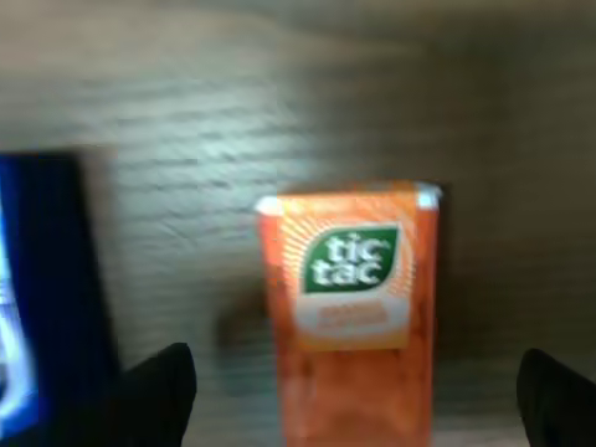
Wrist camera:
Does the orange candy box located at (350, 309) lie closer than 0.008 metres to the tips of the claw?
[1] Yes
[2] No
[2]
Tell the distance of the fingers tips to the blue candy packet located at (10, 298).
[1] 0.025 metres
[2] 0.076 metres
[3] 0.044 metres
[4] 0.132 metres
[2]
